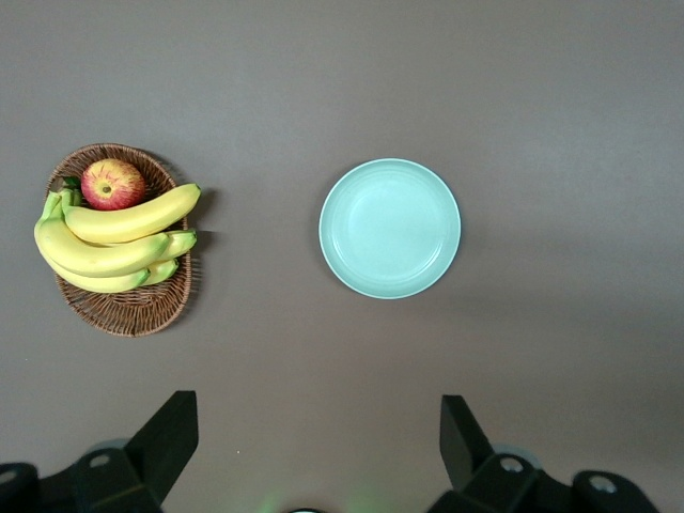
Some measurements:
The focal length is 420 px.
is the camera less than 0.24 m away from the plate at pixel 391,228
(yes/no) No.
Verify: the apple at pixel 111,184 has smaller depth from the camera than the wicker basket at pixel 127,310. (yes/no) Yes.
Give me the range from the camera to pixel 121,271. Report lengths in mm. Close to 527 mm.
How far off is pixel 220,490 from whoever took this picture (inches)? The camera is 27.6 in from pixel 220,490.
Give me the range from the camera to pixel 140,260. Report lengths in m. 0.528 m, roughly.
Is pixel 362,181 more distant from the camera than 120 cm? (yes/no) No.
